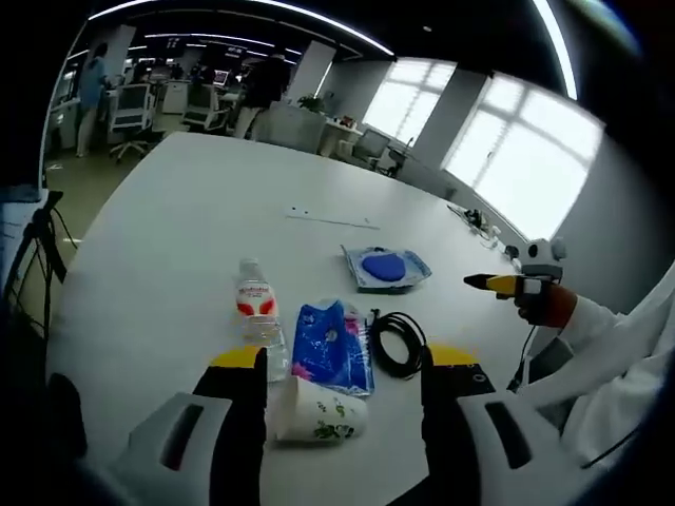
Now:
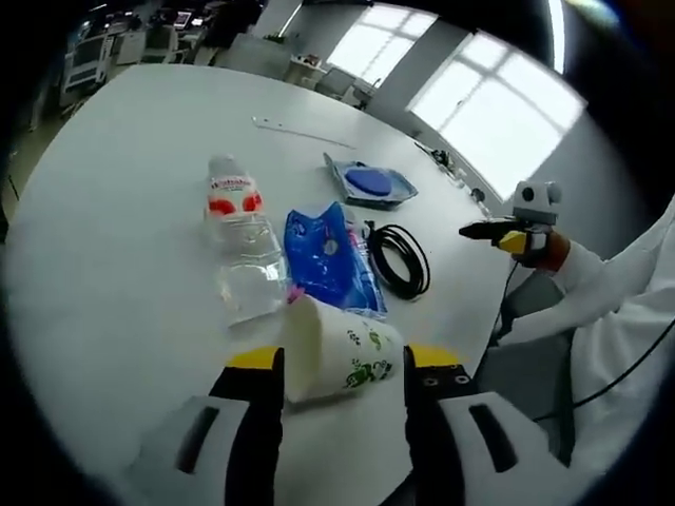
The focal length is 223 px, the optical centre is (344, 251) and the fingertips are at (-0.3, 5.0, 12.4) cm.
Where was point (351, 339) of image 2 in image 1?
[319, 408]
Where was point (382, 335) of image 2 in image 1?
[347, 408]
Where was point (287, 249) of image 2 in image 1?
[297, 335]
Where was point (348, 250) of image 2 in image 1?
[344, 340]
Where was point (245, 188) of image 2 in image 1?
[263, 294]
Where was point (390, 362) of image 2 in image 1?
[353, 426]
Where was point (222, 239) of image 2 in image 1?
[244, 327]
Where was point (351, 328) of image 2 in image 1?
[321, 400]
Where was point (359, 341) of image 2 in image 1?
[325, 409]
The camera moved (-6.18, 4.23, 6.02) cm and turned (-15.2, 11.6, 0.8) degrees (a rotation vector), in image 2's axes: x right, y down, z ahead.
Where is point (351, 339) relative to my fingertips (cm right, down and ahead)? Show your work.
Same point in image 1: (319, 408)
Lens distortion: too large to triangulate
Estimated depth ≈ 13.0 cm
Right of the camera ≈ 0.5 cm
Down from the camera ≈ 5.4 cm
From the fingertips = (right, down, depth) - fingertips = (0.5, 5.4, 13.0) - (-0.3, 5.0, 12.4) = (0.8, 0.4, 0.6) cm
Would the fingertips close on that exact spot? maybe
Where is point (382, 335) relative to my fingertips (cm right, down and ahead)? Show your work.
Same point in image 1: (347, 408)
Lens distortion: large, but it has little effect on this depth
With the camera's turn undone = (347, 408) rotated by (15.2, -11.6, -0.8) degrees = (305, 334)
Disparity in x = 305 - 382 = -77 px
Pixels from centre = 305 - 344 = -39 px
Depth = (focal length × move right - pixels from centre × move ahead) / disparity = (223 × (-6.18) - (-39) × 6.02) / (-77) = (-1378.14 - (-234.78)) / (-77) = -1143.36 / (-77) = 14.8 cm
Right of the camera ≈ 2.7 cm
Down from the camera ≈ 6.0 cm
From the fingertips = (right, down, depth) - fingertips = (2.7, 6.0, 14.8) - (-0.3, 5.0, 12.4) = (3.0, 1.0, 2.4) cm
Would the fingertips close on that exact spot? no
